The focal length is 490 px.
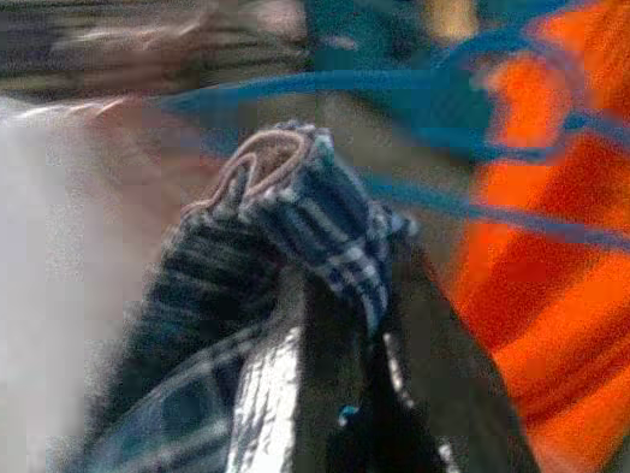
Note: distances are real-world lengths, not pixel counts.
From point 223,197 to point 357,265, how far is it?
35 mm

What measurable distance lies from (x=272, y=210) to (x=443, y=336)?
28mm

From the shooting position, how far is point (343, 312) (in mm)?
67

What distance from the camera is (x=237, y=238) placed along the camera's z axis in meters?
0.089

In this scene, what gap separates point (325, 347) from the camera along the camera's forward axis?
6.2cm

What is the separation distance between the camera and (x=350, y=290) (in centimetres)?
6.7

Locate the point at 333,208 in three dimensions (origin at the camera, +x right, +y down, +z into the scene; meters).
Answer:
(0.002, -0.004, 0.065)

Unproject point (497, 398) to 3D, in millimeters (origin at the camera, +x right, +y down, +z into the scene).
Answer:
(23, 21, 62)

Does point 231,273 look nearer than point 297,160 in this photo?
No

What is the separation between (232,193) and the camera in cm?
9.0

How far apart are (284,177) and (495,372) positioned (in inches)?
1.57

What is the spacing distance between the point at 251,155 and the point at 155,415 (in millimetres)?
53

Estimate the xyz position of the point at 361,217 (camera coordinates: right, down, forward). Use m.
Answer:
(0.006, -0.003, 0.067)

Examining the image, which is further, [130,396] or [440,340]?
[130,396]

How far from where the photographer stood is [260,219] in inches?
2.77

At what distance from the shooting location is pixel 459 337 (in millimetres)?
66

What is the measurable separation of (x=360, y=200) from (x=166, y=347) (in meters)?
0.058

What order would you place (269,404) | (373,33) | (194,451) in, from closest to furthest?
(269,404) → (194,451) → (373,33)

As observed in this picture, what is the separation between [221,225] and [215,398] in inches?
1.25

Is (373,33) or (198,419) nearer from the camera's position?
(198,419)

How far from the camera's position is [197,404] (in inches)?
3.57

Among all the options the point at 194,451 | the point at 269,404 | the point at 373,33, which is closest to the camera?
the point at 269,404

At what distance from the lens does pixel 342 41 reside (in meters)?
0.948
